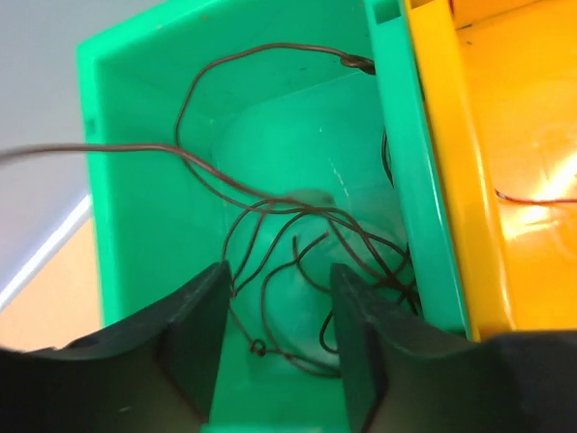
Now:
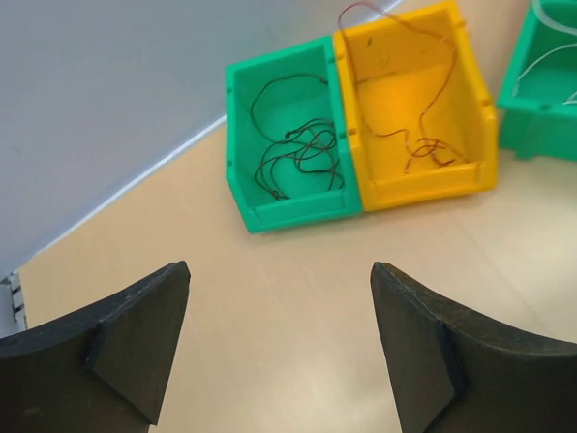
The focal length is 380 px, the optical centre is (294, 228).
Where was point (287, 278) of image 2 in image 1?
out of view
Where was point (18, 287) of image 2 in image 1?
out of view
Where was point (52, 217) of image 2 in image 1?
out of view
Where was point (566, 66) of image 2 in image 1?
out of view
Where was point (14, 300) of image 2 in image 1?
out of view
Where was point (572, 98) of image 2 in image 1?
out of view
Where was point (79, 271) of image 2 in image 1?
out of view
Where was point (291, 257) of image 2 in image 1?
out of view
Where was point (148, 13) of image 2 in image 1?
out of view
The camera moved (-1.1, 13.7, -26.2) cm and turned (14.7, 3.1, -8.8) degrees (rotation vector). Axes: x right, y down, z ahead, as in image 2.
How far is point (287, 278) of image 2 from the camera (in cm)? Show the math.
Same point in image 1: out of view, so can't triangulate
Depth ≈ 39.7 cm
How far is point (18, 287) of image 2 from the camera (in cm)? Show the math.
Same point in image 1: out of view, so can't triangulate
Depth ≈ 53.1 cm
